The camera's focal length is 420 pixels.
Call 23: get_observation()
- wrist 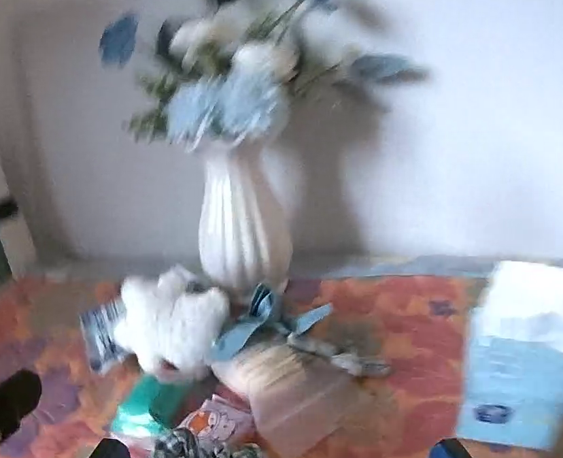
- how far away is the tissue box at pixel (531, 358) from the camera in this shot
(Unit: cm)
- The picture puts the tissue box at pixel (531, 358) at a depth of 21.0 centimetres.
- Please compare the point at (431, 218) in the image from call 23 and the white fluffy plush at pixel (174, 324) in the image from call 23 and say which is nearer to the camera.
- Of the point at (431, 218) in the image from call 23 and the white fluffy plush at pixel (174, 324) in the image from call 23, the shallower in depth is the white fluffy plush at pixel (174, 324) in the image from call 23.
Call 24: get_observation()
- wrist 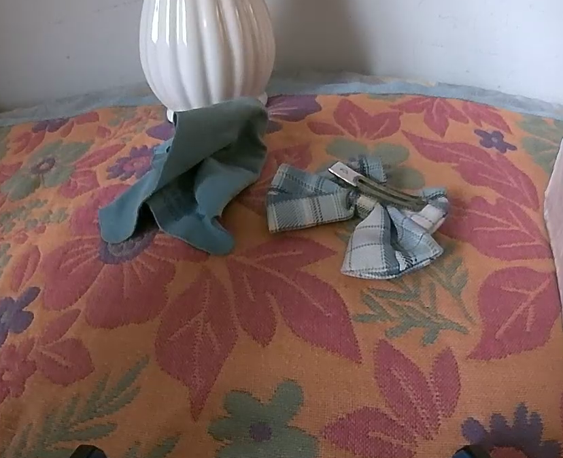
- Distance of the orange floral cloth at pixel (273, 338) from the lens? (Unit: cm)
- In this image, the depth of the orange floral cloth at pixel (273, 338) is roughly 14.4 centimetres.
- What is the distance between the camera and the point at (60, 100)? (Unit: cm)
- The distance from the camera to the point at (60, 100) is 39.4 centimetres.
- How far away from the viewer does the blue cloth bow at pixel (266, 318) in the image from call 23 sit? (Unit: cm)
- The distance from the camera to the blue cloth bow at pixel (266, 318) in the image from call 23 comes out to 29.5 centimetres.
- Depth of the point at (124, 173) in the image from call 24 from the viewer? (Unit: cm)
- Seen from the camera, the point at (124, 173) in the image from call 24 lies at a depth of 24.6 centimetres.
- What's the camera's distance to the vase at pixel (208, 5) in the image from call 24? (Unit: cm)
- The camera sees the vase at pixel (208, 5) in the image from call 24 at a depth of 23.0 centimetres.
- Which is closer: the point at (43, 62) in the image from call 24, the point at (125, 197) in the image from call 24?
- Between the point at (43, 62) in the image from call 24 and the point at (125, 197) in the image from call 24, the one closer to the camera is the point at (125, 197) in the image from call 24.
